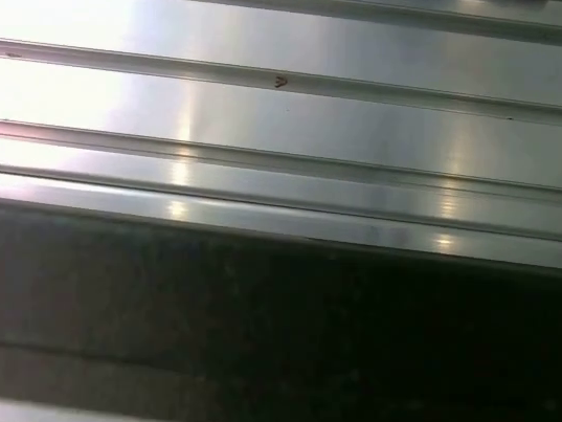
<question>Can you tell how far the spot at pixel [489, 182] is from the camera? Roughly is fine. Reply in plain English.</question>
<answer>Estimated at 20 cm.</answer>
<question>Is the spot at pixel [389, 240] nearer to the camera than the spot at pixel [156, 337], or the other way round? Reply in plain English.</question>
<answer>The spot at pixel [156, 337], it seems.</answer>
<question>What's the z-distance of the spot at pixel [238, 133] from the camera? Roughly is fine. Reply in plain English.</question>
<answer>It's about 20 cm away.</answer>
